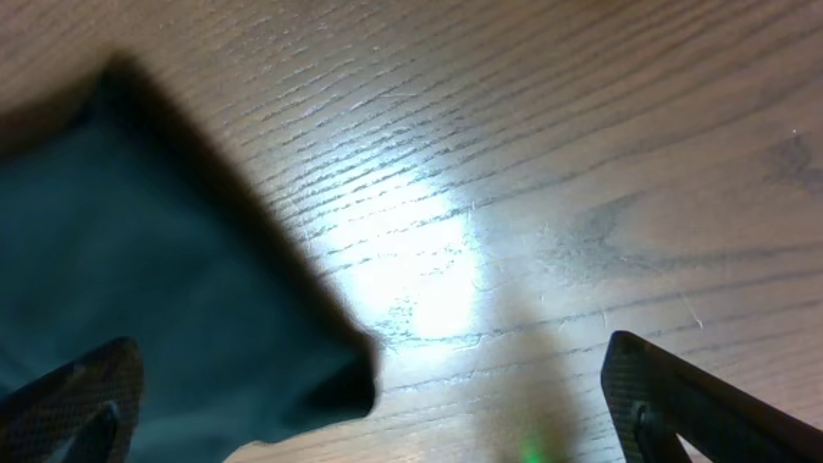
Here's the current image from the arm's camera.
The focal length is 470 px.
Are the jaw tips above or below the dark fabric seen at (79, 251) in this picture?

below

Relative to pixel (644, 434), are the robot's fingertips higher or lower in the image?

higher

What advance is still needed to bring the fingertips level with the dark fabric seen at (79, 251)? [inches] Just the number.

4.5

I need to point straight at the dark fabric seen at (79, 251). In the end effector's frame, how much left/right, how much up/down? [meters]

left by 0.136 and down by 0.041

